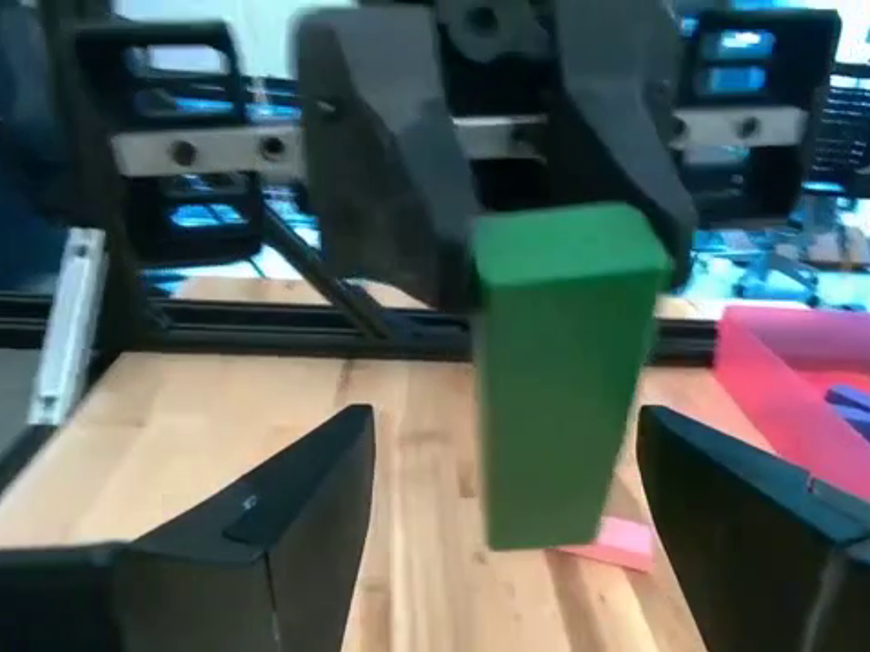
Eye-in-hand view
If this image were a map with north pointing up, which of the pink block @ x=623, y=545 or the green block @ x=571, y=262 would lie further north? the green block
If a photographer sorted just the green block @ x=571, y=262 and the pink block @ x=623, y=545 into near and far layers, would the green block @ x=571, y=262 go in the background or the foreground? the foreground
